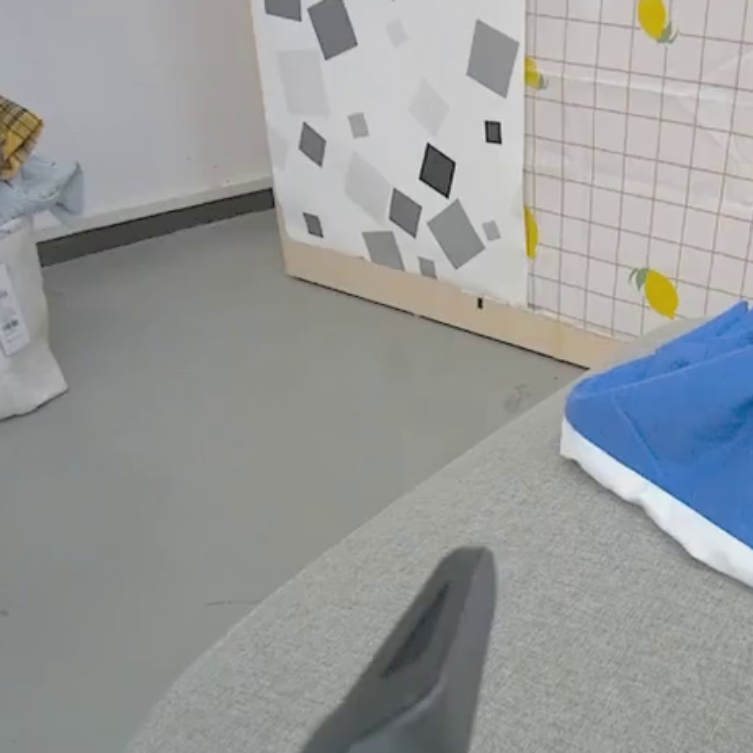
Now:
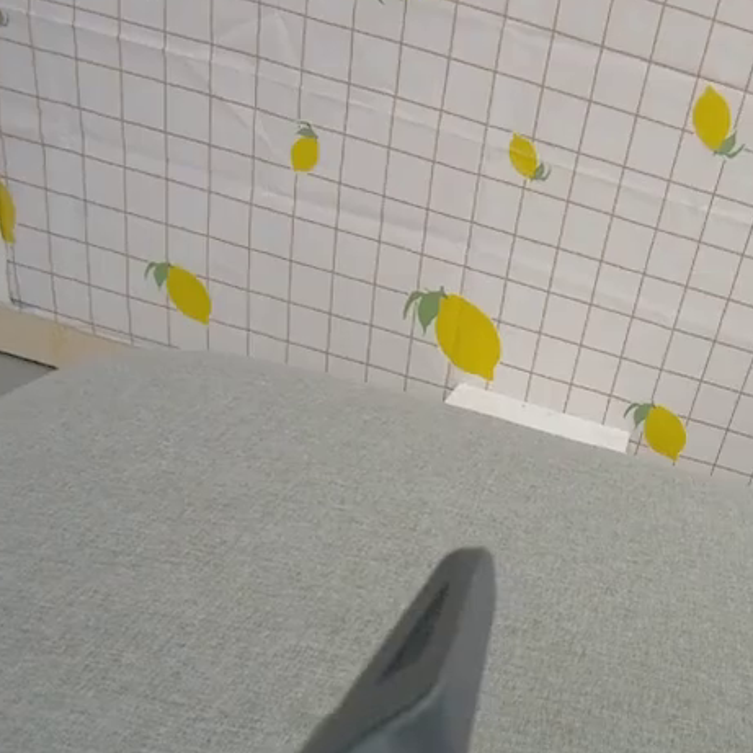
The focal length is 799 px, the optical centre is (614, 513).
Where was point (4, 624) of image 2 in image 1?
hidden
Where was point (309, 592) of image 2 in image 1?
out of view
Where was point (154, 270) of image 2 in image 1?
[636, 275]
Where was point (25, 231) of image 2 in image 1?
[543, 249]
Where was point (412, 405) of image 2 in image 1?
out of view
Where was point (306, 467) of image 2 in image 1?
out of view
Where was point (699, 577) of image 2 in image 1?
out of view
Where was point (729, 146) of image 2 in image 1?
out of view
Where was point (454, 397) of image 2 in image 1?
out of view
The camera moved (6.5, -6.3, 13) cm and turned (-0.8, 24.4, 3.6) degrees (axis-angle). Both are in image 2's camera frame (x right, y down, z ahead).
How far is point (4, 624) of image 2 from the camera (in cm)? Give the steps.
In image 1: hidden, so can't triangulate
Estimated depth ≈ 24.5 cm
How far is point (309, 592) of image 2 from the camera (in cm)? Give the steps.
In image 1: out of view, so can't triangulate
Estimated depth ≈ 28.3 cm
